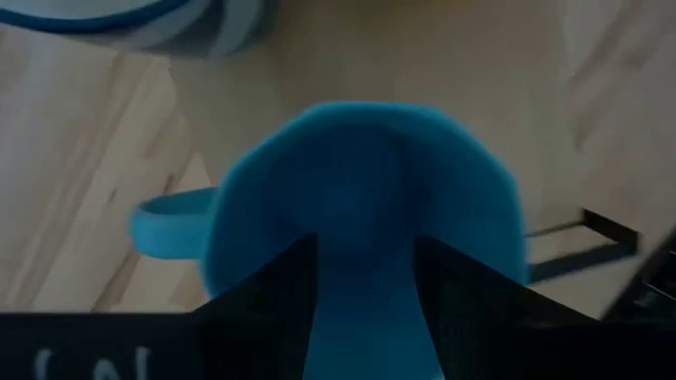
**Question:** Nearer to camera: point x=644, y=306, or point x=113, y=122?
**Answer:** Point x=113, y=122

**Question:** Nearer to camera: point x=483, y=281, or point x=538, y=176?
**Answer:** Point x=483, y=281

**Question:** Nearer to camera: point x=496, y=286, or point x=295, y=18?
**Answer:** Point x=496, y=286

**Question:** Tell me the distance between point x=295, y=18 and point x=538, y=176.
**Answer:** Approximately 157 mm

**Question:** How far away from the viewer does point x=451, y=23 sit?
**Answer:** Approximately 171 mm

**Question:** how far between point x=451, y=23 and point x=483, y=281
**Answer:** Approximately 146 mm

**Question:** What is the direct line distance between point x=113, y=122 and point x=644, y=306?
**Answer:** Approximately 567 mm

